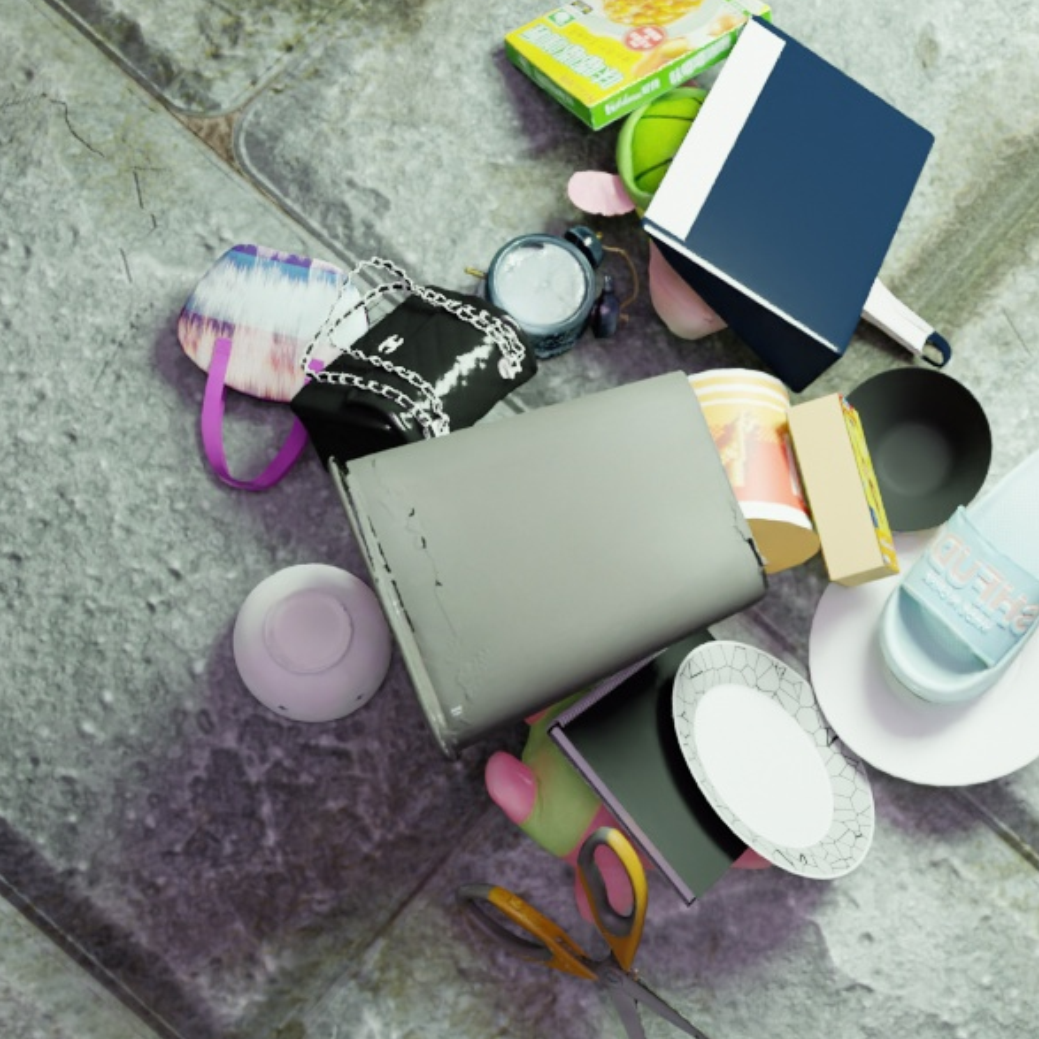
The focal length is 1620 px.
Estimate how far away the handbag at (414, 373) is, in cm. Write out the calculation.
Edge pixels: (439, 287), (333, 463)
Physical size ≈ 14.4 cm
Size in the image = √((439 − 333)² + (463 − 287)²) = 205 px
Depth = focal length × physical size / size in the image = 1620 × 14.4 / 205 = 113.8 cm
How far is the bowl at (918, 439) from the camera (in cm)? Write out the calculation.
Edge pixels: (889, 369), (942, 524)
Physical size ≈ 12.5 cm
Size in the image = √((942 − 889)² + (524 − 369)²) = 164 px
Depth = focal length × physical size / size in the image = 1620 × 12.5 / 164 = 123.5 cm
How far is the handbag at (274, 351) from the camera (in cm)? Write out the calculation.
Edge pixels: (352, 271), (224, 485)
Physical size ≈ 18.2 cm
Size in the image = √((352 − 224)² + (485 − 271)²) = 249 px
Depth = focal length × physical size / size in the image = 1620 × 18.2 / 249 = 118.4 cm
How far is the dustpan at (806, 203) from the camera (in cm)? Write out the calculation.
Edge pixels: (856, 81), (724, 325)
Physical size ≈ 21.0 cm
Size in the image = √((856 − 724)² + (325 − 81)²) = 277 px
Depth = focal length × physical size / size in the image = 1620 × 21.0 / 277 = 122.8 cm
